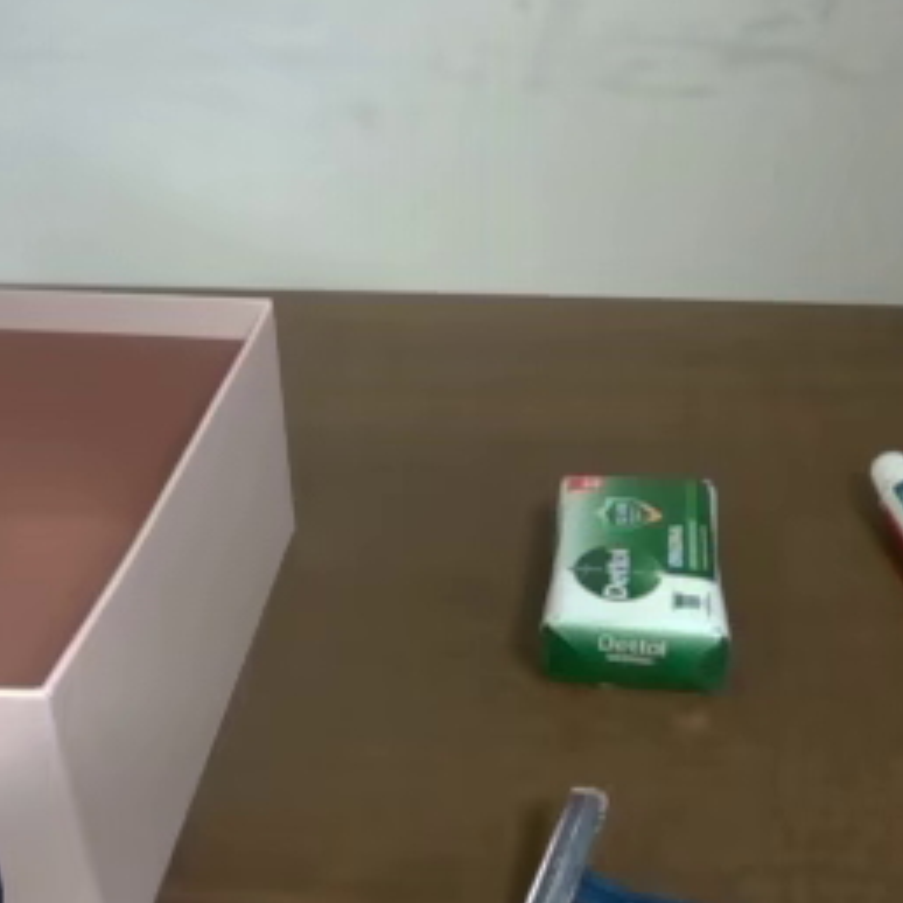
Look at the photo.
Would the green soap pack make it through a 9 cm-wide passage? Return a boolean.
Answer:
true
